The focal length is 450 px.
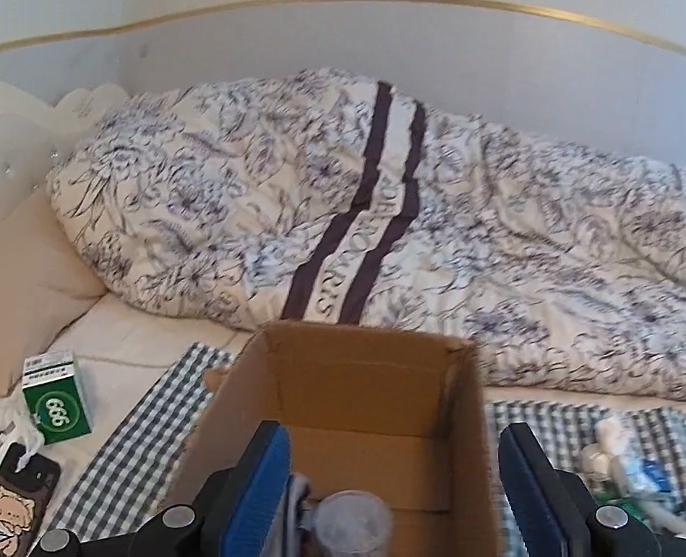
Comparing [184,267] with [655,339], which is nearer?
[655,339]

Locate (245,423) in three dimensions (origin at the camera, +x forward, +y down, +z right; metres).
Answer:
(0.400, 0.135, -0.095)

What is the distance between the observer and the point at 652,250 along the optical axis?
0.66m

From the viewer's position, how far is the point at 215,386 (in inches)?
14.54

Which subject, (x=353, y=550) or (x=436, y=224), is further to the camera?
(x=436, y=224)

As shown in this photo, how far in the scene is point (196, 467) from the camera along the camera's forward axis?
0.30 meters

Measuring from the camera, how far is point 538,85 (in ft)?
3.43

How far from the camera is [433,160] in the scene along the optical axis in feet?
2.89

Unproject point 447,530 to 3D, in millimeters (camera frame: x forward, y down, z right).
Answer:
(366, 239, 95)

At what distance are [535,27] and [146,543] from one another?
1.29 m

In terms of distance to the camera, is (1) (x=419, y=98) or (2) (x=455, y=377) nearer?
(2) (x=455, y=377)

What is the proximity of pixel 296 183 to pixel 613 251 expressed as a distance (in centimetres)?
60.0

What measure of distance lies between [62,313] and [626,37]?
1462 millimetres

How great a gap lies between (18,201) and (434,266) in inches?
41.55

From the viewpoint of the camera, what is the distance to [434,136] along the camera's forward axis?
89.4 centimetres

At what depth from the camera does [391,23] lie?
3.560ft

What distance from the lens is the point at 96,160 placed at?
72.8 cm

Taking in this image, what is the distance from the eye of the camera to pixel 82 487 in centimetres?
39.6

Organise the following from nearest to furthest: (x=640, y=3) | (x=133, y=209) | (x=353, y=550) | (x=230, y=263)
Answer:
1. (x=353, y=550)
2. (x=230, y=263)
3. (x=133, y=209)
4. (x=640, y=3)

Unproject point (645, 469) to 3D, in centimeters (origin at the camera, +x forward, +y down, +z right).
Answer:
(36.8, 20.3, 32.5)

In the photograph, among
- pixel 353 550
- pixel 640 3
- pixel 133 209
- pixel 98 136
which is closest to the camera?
pixel 353 550

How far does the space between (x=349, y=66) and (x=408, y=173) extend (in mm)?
519

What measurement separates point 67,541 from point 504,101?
4.121 ft
